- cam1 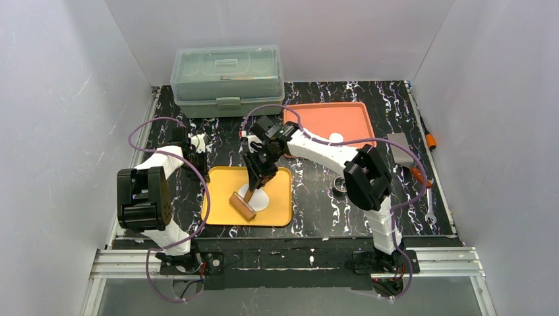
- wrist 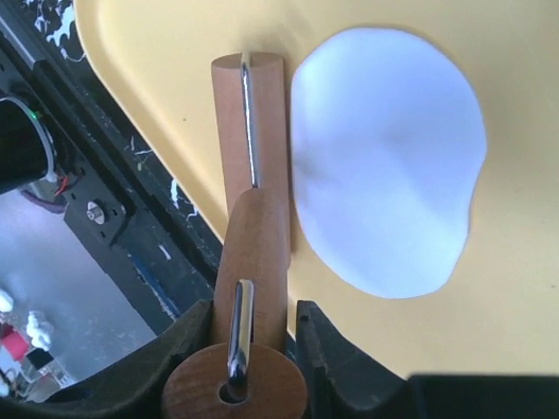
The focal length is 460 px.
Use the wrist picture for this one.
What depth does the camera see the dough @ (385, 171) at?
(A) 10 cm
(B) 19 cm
B
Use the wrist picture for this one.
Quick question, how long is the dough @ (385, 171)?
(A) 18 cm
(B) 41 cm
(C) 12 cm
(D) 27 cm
C
